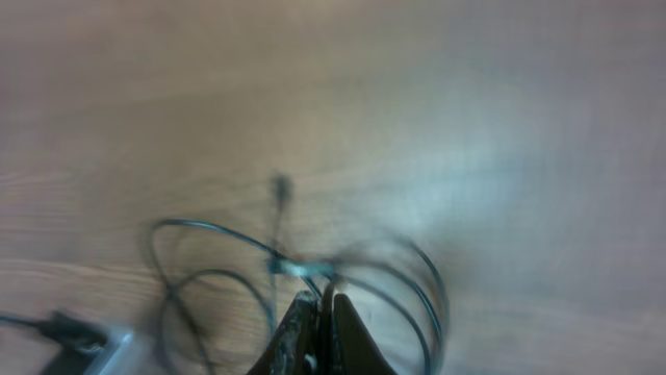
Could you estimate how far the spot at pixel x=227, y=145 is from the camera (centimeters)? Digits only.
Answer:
38.3
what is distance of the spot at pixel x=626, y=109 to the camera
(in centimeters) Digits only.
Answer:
27.0
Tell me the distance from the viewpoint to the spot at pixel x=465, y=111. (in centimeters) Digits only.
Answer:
30.9
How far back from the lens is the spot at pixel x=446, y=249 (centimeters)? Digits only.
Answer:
29.5
